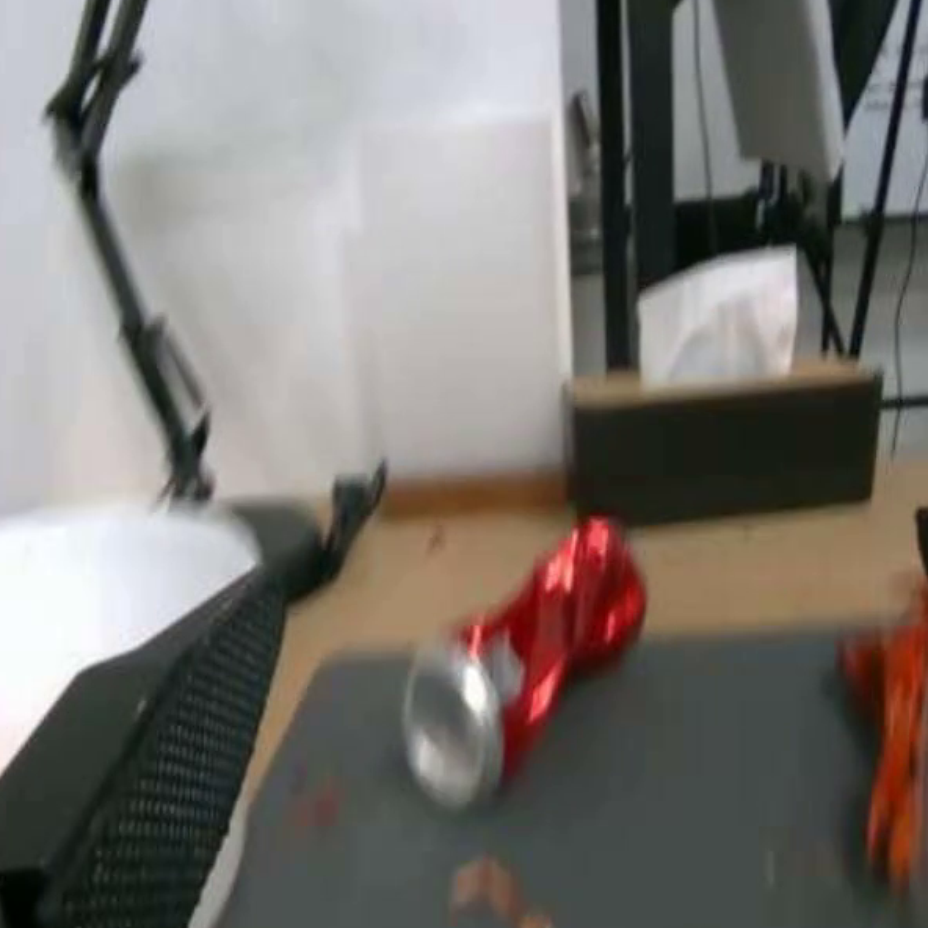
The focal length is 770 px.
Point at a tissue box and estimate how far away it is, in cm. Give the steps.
Location: (656, 453)
Endpoints: (567, 453), (877, 433)
Apparent size = sqrt((877 - 567)^2 + (453 - 433)^2) = 311 px
True size ≈ 23.4 cm
Depth = focal length * true size / apparent size = 770 * 23.4 / 311 = 57.9 cm
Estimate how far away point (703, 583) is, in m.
0.50
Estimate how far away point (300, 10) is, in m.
0.60
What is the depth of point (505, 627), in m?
0.35
